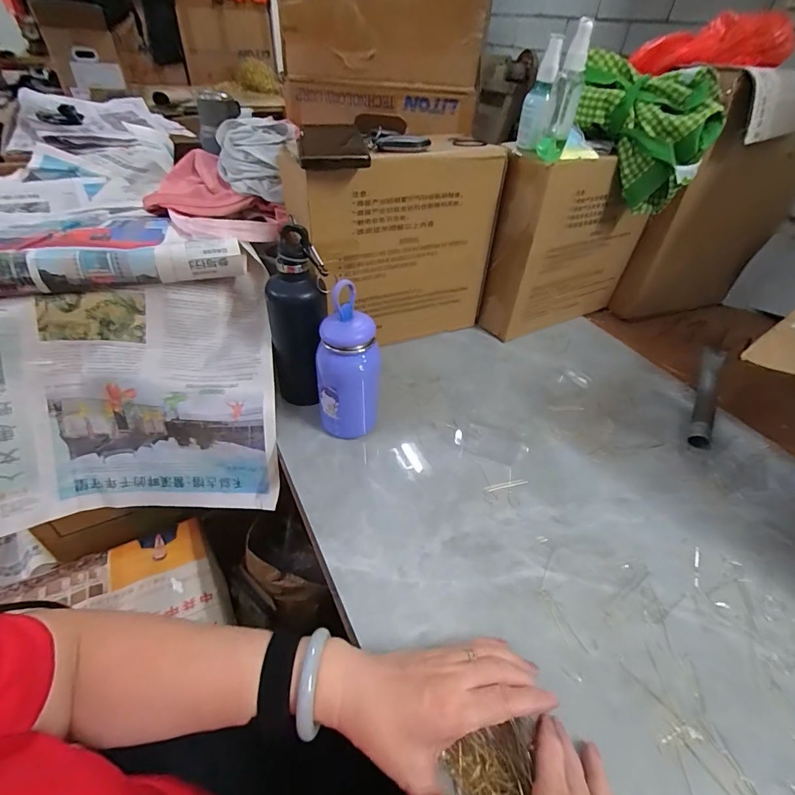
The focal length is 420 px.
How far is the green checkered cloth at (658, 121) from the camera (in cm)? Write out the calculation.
Endpoints: (630, 65), (631, 213)
Actual span: about 20.8 cm
Span in pixels = sqrt((631 - 630)^2 + (213 - 65)^2) = 148 px
Distance = focal length * actual span / span in pixels = 420 * 20.8 / 148 = 59.0 cm
